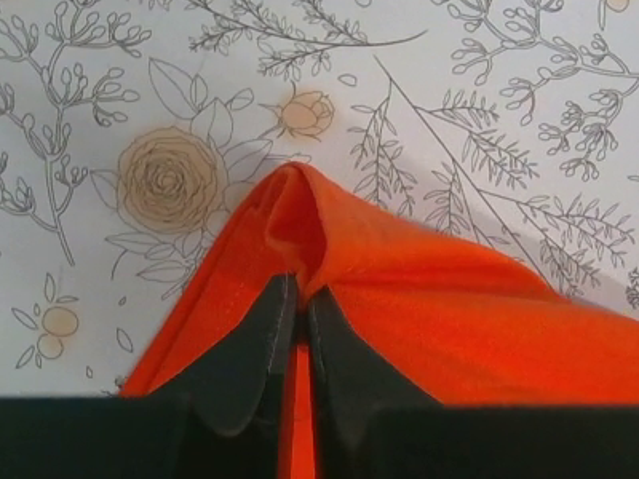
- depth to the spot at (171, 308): 23 centimeters
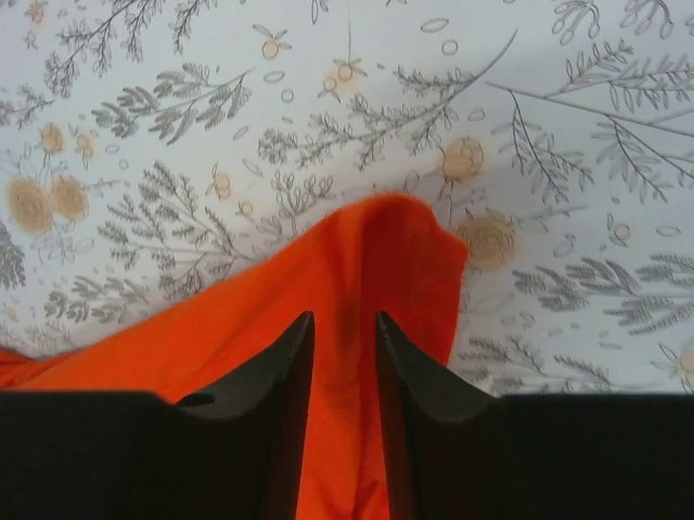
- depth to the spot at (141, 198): 26 centimeters
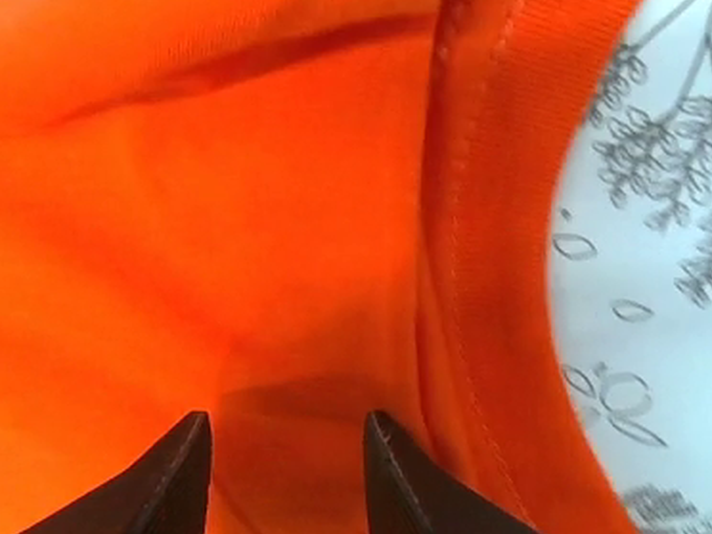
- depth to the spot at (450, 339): 15 centimeters
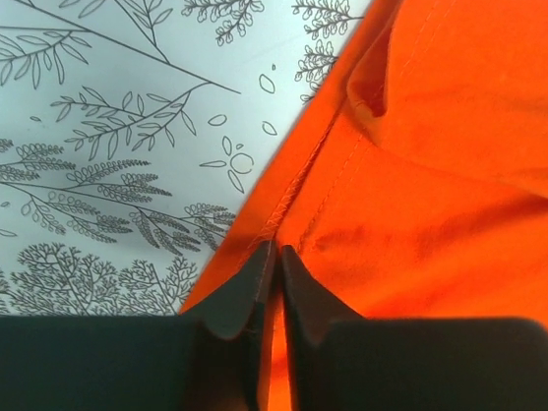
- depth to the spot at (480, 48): 13 centimeters
